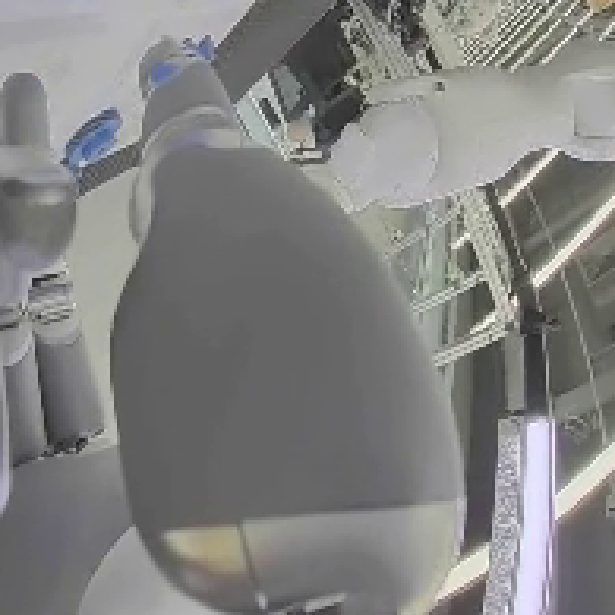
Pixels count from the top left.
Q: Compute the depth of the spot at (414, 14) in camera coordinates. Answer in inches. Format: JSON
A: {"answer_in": 29.4}
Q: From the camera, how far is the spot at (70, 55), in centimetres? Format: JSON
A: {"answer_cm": 20.2}
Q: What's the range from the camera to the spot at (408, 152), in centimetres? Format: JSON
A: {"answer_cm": 46.9}
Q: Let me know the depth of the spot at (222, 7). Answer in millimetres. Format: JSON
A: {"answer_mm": 318}
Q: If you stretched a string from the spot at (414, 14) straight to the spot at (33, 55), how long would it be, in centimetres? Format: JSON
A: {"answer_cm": 75.2}
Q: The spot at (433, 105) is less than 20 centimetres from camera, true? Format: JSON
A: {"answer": false}
